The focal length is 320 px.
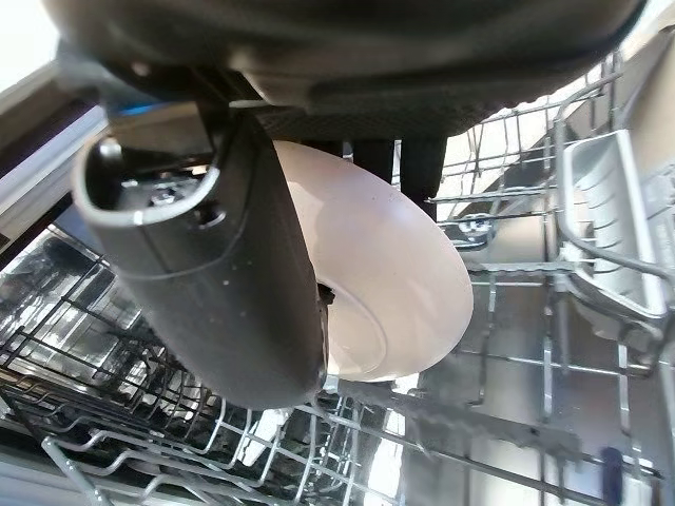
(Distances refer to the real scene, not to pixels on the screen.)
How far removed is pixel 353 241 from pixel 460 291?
0.045m

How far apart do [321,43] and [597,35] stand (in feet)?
0.127

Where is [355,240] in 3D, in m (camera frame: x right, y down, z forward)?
(0.006, -0.008, 0.102)

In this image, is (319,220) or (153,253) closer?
(153,253)

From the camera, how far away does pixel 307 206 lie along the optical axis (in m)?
0.098

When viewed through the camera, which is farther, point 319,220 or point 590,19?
point 319,220

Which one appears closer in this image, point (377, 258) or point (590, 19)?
point (590, 19)

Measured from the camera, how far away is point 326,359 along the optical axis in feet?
0.296

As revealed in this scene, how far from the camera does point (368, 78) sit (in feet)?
0.162

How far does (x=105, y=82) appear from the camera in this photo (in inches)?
1.82

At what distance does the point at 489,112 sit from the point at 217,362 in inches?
3.02

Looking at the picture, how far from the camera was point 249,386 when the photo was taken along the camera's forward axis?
0.074 meters

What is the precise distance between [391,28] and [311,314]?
0.055m

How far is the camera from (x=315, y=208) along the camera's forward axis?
3.88 inches

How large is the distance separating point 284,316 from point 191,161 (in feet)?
0.109

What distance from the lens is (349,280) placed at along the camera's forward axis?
10.7 centimetres

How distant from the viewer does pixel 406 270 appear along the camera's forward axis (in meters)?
0.106

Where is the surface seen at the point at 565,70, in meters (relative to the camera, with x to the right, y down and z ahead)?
(0.035, -0.030, 0.049)

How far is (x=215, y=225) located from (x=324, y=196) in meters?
0.055

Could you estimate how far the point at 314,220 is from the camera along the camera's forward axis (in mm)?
99

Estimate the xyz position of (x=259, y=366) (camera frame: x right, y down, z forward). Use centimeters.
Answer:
(-1.7, 2.2, 7.0)
